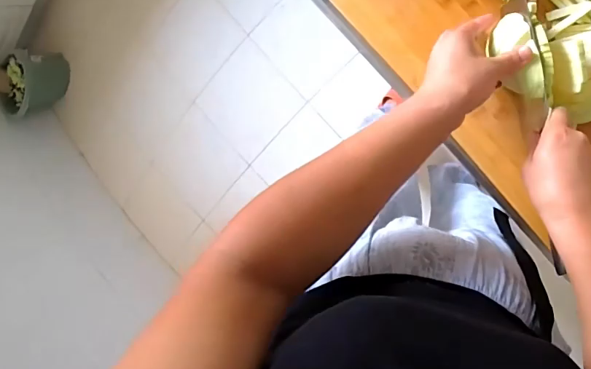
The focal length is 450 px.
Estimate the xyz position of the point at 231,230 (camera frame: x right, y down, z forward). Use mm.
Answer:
(-51, 35, 344)

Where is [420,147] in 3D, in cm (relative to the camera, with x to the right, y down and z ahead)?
(10.5, -3.2, 36.7)

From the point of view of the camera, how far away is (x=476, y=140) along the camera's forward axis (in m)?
0.485

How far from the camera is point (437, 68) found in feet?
1.236

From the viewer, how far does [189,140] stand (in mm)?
1612

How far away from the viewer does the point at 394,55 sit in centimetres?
50.5

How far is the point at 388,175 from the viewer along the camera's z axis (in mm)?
372

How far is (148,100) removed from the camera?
5.255 ft

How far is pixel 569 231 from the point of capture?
33.4cm

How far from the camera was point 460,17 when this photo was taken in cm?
46.4

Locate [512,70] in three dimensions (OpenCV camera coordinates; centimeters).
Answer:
(19.7, -10.9, 37.0)

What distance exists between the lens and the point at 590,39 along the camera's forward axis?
1.253ft
